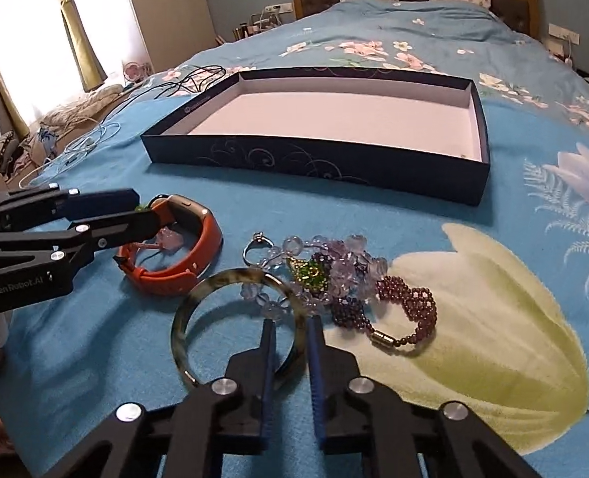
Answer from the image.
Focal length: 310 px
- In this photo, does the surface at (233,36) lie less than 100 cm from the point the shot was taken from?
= no
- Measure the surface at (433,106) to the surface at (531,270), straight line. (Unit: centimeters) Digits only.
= 21.7
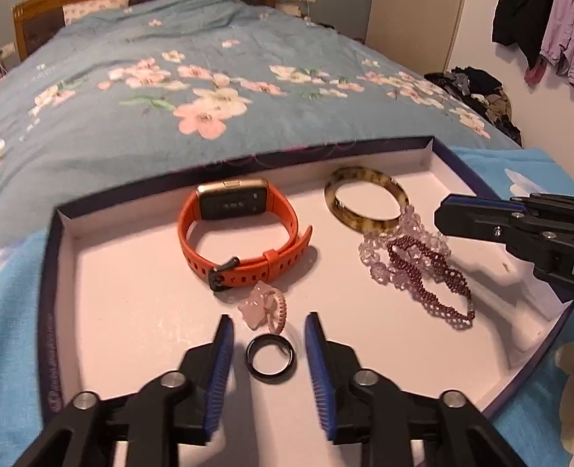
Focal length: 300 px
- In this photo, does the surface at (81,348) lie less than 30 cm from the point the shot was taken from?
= yes
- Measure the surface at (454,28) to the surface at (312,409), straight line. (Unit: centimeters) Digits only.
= 211.6
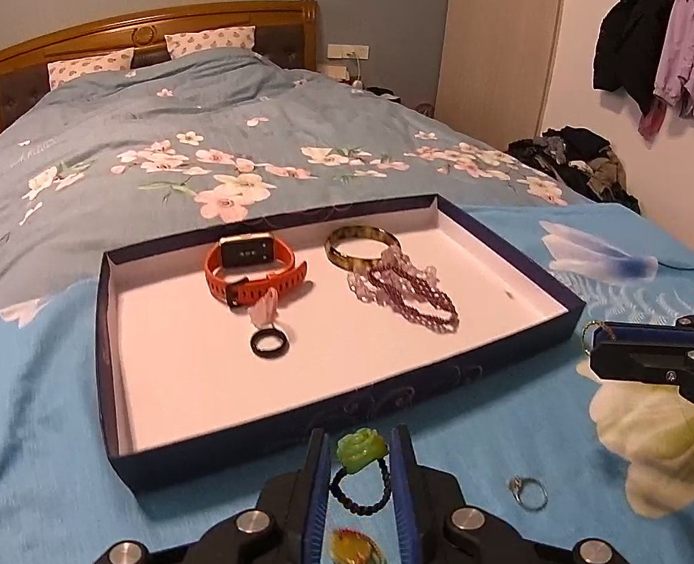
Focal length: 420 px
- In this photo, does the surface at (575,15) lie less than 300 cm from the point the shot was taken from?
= yes
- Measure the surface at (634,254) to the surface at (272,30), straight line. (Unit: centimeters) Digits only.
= 206.7
